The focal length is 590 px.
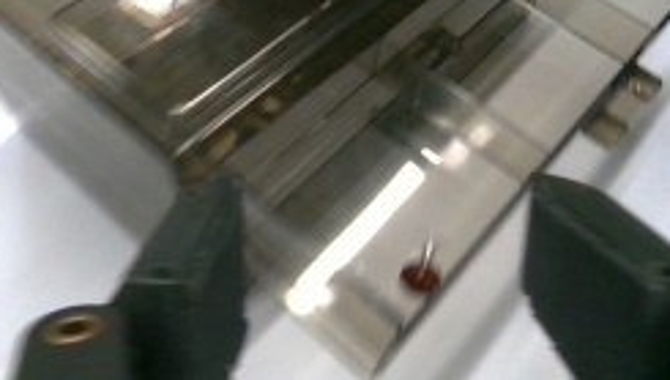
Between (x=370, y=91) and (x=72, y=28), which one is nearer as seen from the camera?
(x=72, y=28)

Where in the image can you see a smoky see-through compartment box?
(318, 34)

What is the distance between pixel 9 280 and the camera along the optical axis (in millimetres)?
227

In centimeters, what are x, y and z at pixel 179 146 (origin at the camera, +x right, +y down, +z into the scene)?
(-3.8, -1.1, 14.2)

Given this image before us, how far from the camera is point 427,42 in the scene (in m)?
0.231

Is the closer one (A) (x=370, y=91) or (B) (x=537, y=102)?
(A) (x=370, y=91)

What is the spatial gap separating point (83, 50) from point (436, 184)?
0.532 feet

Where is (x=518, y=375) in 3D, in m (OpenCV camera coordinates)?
(0.068, 0.069, 0.222)

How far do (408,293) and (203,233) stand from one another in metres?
0.163

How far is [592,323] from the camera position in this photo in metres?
0.080

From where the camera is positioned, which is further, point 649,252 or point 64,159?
point 64,159

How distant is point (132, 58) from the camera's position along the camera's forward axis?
6.20 inches

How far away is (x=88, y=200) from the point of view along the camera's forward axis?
9.78 inches

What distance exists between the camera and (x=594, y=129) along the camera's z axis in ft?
0.597

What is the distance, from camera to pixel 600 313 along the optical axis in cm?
7.8

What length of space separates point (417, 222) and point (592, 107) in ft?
0.327

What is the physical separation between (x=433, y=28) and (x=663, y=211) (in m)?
0.136

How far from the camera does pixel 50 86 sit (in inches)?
6.77
